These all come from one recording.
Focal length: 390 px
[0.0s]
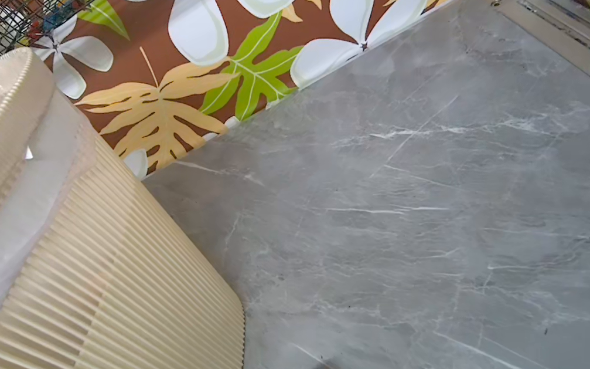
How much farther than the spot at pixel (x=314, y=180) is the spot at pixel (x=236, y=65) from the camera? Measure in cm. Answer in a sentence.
The range offset of the spot at pixel (x=236, y=65) beyond the spot at pixel (x=314, y=180) is 10.7 cm.
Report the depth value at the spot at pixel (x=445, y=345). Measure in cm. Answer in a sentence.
The spot at pixel (x=445, y=345) has a depth from the camera of 33.2 cm.
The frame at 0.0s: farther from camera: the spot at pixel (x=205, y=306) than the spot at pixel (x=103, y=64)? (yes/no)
no
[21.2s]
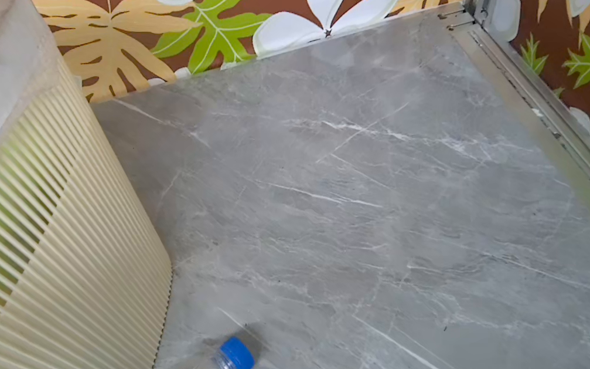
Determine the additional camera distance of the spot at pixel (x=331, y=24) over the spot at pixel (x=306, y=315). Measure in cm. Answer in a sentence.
Along the optical axis, the spot at pixel (x=331, y=24) lies beyond the spot at pixel (x=306, y=315) by 25.7 cm.
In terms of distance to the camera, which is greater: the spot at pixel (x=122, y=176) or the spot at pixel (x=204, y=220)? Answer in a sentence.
Comparing how far the spot at pixel (x=122, y=176) and the spot at pixel (x=204, y=220) are from the camera, the farther is the spot at pixel (x=204, y=220).
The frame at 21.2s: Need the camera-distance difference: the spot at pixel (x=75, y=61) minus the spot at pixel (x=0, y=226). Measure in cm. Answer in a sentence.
The front-to-back separation from the spot at pixel (x=0, y=226) back to the spot at pixel (x=75, y=61) is 39.1 cm.
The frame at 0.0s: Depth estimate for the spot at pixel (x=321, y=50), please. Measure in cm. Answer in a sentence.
The camera depth at the spot at pixel (x=321, y=50) is 61.7 cm.
